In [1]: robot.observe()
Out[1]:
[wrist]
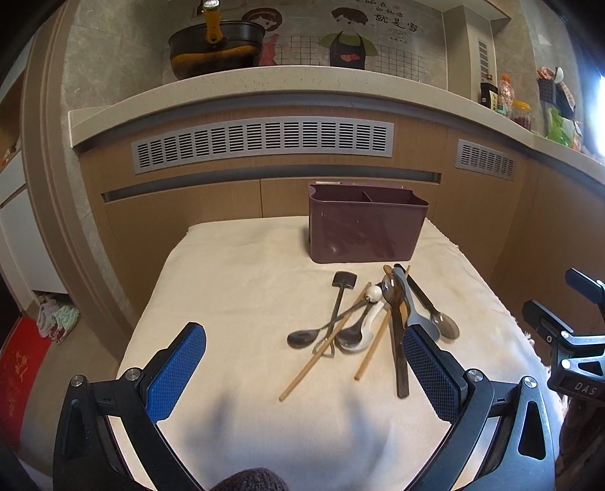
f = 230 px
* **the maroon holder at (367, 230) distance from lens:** 33 cm
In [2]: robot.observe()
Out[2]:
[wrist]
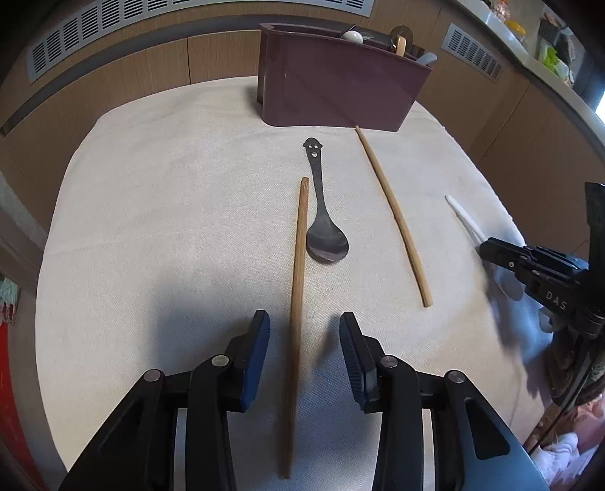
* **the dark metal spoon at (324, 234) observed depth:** 16 cm
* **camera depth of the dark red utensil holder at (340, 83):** 18 cm
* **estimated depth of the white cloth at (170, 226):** 14 cm
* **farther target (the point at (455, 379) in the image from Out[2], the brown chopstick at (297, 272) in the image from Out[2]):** The brown chopstick at (297, 272) in the image from Out[2]
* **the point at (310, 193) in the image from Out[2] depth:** 17 cm
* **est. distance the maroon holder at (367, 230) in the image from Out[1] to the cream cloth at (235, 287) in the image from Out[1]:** 21 cm
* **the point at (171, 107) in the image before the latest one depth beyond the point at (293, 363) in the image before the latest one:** 12 cm
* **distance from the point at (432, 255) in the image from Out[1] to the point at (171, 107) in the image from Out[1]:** 58 cm
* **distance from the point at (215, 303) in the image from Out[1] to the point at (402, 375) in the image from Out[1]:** 24 cm
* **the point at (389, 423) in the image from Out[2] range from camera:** 5 cm
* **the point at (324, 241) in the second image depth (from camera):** 15 cm
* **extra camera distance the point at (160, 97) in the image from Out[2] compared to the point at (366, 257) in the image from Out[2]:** 8 cm
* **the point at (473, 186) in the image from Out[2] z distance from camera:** 22 cm
